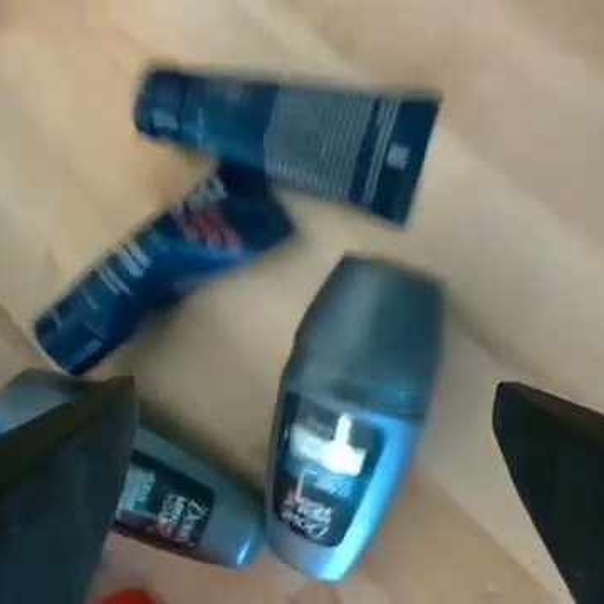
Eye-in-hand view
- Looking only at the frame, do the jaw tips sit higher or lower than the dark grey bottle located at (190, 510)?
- higher
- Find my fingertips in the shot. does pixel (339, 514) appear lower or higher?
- lower
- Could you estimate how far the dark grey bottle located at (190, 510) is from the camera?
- 0.198 m
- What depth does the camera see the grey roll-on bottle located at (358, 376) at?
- 0.162 m
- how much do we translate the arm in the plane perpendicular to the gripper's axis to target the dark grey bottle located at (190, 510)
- left by 0.039 m, then down by 0.082 m
